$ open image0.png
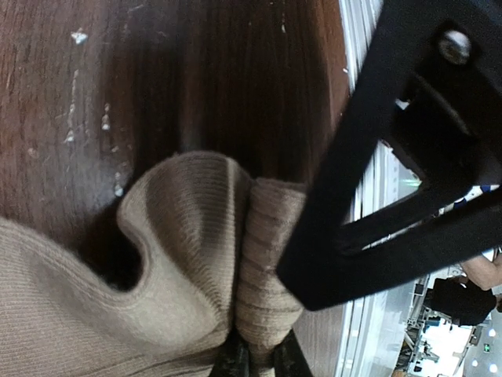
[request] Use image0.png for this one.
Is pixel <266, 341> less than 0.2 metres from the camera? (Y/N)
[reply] Y.
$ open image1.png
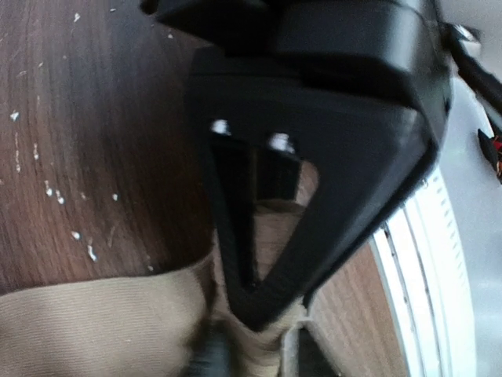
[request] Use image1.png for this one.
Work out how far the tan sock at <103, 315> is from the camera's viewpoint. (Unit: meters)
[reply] Looks like 0.080 metres.
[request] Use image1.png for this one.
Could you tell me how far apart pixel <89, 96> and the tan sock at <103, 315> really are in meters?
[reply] Estimated: 0.090 metres.
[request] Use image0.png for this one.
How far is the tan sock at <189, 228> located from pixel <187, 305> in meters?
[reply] My estimate is 0.021 metres.
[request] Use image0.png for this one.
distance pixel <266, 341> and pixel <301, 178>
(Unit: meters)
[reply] Around 0.073 metres.
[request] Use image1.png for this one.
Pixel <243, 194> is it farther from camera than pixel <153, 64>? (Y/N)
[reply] N.
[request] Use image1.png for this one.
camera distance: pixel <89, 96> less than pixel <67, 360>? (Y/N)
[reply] N.
